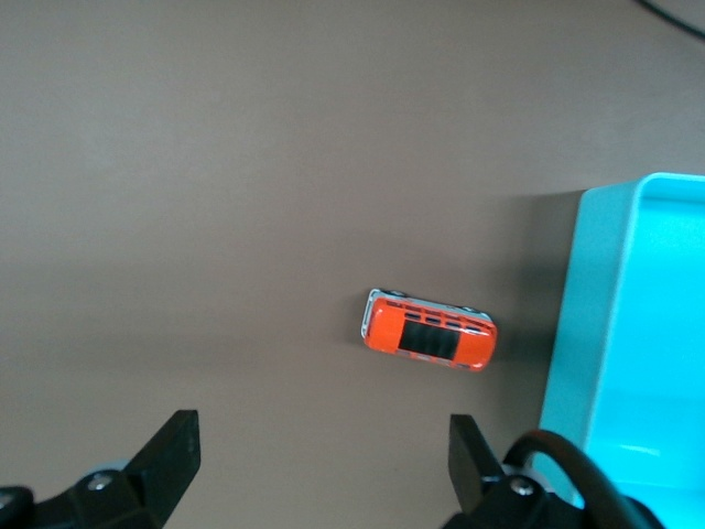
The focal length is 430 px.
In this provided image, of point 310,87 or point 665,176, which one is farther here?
point 310,87

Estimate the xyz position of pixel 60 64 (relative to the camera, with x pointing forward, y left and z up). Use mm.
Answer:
(392, 274, 187)

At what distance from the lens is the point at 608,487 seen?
97mm

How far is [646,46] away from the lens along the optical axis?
38.2cm

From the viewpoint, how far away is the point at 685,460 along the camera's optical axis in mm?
445

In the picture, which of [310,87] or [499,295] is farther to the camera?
[499,295]

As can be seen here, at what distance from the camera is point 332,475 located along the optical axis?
455 mm

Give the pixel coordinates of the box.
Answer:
[616,331]

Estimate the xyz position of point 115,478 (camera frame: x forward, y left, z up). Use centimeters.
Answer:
(10.9, 6.2, -5.5)

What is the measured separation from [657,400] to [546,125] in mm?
304

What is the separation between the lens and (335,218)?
0.411 metres

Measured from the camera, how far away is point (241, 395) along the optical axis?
1.450 ft

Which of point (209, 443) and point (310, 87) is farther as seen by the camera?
point (209, 443)

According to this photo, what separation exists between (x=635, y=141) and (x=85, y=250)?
0.540 meters

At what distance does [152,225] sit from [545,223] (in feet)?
1.252

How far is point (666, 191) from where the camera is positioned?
0.350 m

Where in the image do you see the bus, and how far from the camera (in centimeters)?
[429,331], 37.1 centimeters

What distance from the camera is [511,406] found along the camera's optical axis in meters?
0.440

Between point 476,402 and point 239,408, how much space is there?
247mm
